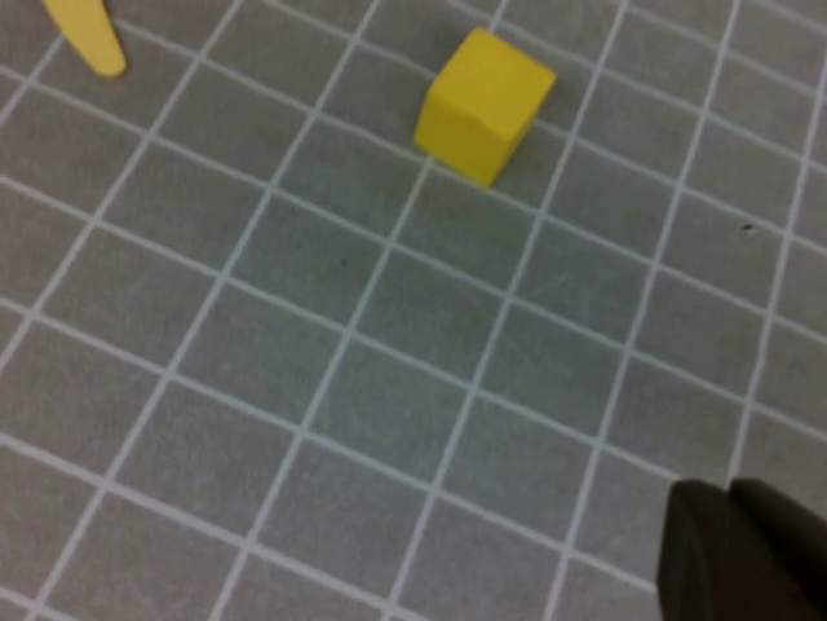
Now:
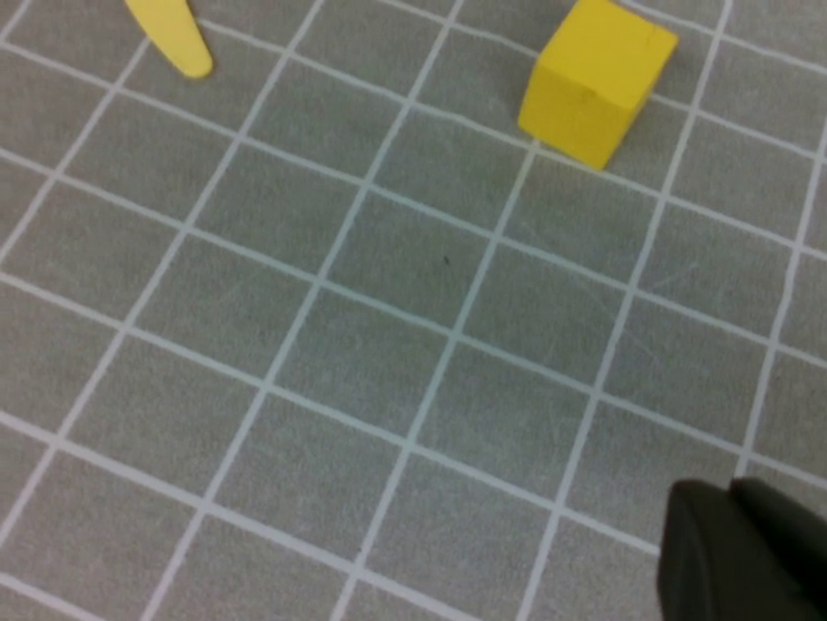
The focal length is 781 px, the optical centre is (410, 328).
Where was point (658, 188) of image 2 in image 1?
[537, 206]
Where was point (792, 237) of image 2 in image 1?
[651, 256]
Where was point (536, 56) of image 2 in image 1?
[433, 79]
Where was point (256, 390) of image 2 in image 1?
[159, 377]
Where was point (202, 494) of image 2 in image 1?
[103, 474]
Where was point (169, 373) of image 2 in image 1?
[74, 359]
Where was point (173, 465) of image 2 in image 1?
[76, 446]
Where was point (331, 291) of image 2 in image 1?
[234, 287]
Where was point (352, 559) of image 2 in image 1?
[244, 535]
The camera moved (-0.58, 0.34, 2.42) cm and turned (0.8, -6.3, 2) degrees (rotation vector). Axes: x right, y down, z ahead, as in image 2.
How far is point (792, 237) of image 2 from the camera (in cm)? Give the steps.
Match in image 1: (651, 256)
Lens distortion: small
Corrected for the turn = (651, 256) rotated by (-0.8, 6.3, -2) degrees = (746, 254)
Parallax in x = 746 − 792 = -46 px
Pixels from centre = 746 − 410 = 336 px
Depth = (focal length × move right − pixels from centre × move ahead) ÷ parallax = (781 × (-0.58) − 336 × 2.42) ÷ (-46) = (-452.98 − 813.12) ÷ (-46) = -1266.1 ÷ (-46) = 27.5 cm
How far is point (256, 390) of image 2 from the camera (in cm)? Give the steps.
Match in image 1: (159, 377)
Lens distortion: small
Corrected for the turn = (159, 377) rotated by (-0.8, 6.3, -2) degrees = (253, 393)
Parallax in x = 253 − 256 = -3 px, too small to triangulate
Depth ≈ 24.4 cm
